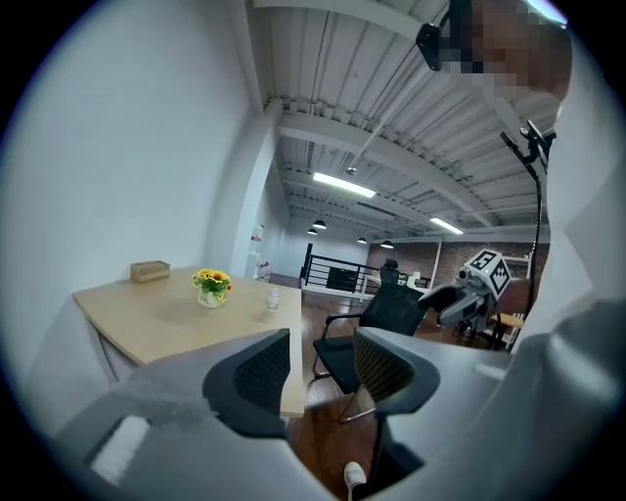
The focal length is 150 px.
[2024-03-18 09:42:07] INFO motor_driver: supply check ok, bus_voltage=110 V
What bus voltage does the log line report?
The log line reports a bus voltage of 110 V.

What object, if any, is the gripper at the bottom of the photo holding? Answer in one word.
Nothing

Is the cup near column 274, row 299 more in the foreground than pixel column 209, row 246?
Yes

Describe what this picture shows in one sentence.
A wide-angle view past a gripper's jaws shows a room with a light wooden table holding a vase of yellow flowers, a black chair beside it, and a white beamed ceiling with lights.

